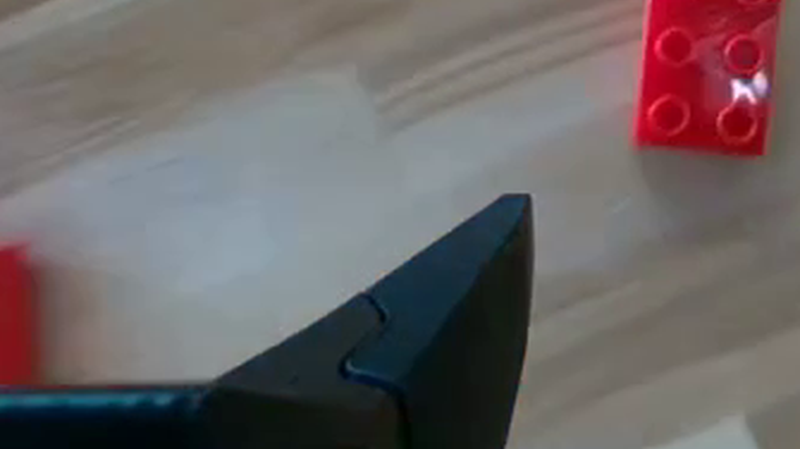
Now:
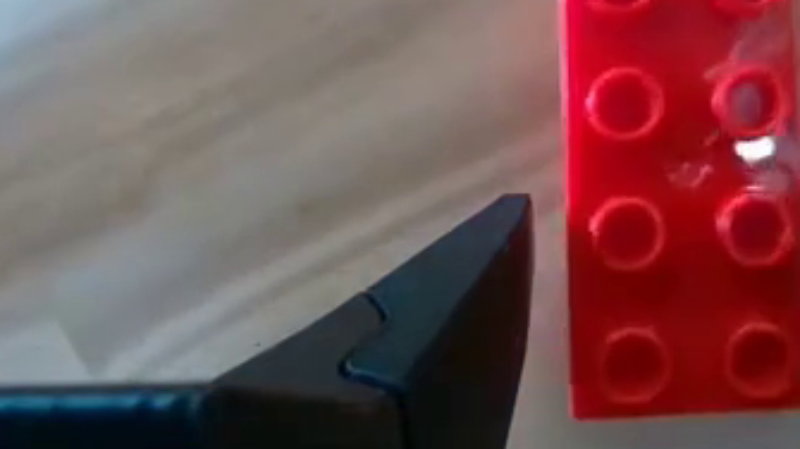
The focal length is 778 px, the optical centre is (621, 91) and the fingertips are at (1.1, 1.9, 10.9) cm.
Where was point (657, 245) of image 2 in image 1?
[690, 55]
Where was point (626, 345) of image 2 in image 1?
[667, 105]
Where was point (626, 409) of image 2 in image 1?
[663, 140]
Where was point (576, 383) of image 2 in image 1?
[638, 125]
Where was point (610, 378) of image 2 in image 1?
[656, 120]
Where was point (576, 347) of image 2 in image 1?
[641, 106]
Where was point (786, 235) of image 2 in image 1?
[762, 59]
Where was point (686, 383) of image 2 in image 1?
[696, 128]
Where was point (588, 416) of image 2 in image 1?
[641, 144]
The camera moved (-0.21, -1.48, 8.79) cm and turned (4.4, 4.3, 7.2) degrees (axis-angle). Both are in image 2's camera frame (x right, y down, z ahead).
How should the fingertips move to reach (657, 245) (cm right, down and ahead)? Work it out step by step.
Match in image 1: (690, 55)
Lens distortion: small
Without the rotation = (690, 55) rotated by (-4.4, -4.3, -7.2) degrees = (630, 110)
Disparity in y = 110 - 245 = -135 px
Pixels from centre = 110 - 91 = 19 px
Depth = (focal length · move down - pixels from centre · move ahead) / disparity = (778 · (-1.48) - 19 · 8.79) / (-135) = (-1151.44 - 167.01) / (-135) = -1318.45 / (-135) = 9.8 cm
Right of the camera = (x - centre x) · depth / focal length = (657 - 621) · 9.8 / 778 = 0.5 cm
Down from the camera = (y - centre y) · depth / focal length = (245 - 91) · 9.8 / 778 = 1.9 cm
From the fingertips = (right, down, depth) - fingertips = (0.5, 1.9, 9.8) - (1.1, 1.9, 10.9) = (-0.6, 0.0, -1.1) cm
Between the fingers? yes
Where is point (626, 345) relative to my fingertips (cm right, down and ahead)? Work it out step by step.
Match in image 1: (667, 105)
Lens distortion: small
Without the rotation = (667, 105) rotated by (-4.4, -4.3, -7.2) degrees = (614, 163)
Disparity in y = 163 - 345 = -182 px
Pixels from centre = 163 - 91 = 72 px
Depth = (focal length · move down - pixels from centre · move ahead) / disparity = (778 · (-1.48) - 72 · 8.79) / (-182) = (-1151.44 - 632.88) / (-182) = -1784.32 / (-182) = 9.8 cm
Right of the camera = (x - centre x) · depth / focal length = (626 - 621) · 9.8 / 778 = 0.1 cm
Down from the camera = (y - centre y) · depth / focal length = (345 - 91) · 9.8 / 778 = 3.2 cm
From the fingertips = (right, down, depth) - fingertips = (0.1, 3.2, 9.8) - (1.1, 1.9, 10.9) = (-1.0, 1.3, -1.1) cm
Between the fingers? yes
